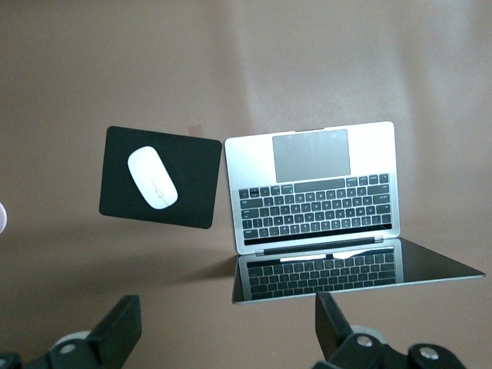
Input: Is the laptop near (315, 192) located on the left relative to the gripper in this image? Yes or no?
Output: No.
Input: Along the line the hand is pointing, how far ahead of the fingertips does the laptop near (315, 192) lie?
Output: 37.6 cm.
